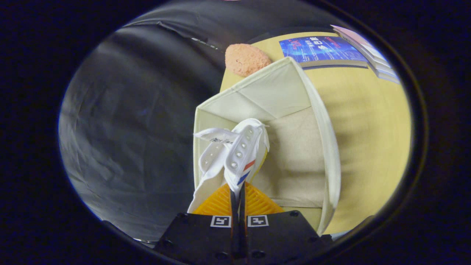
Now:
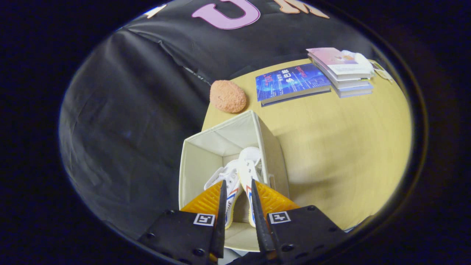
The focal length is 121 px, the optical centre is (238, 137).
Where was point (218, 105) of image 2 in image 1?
[236, 69]
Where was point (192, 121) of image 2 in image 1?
[207, 91]
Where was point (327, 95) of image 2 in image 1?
[365, 71]
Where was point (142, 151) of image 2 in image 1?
[153, 132]
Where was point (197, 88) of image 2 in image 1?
[209, 56]
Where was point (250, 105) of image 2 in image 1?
hidden
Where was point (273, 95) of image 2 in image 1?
[307, 60]
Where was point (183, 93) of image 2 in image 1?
[195, 63]
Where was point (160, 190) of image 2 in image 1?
[176, 171]
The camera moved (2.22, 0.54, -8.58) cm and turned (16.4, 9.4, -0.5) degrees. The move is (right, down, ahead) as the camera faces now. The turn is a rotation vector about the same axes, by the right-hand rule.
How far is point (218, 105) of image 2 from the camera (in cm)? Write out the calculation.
Match in image 1: (236, 69)
Lens distortion: too large to triangulate
Depth ≈ 50.8 cm
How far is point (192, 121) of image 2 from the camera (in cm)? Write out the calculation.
Match in image 1: (207, 91)
Lens distortion: too large to triangulate
Depth ≈ 77.2 cm
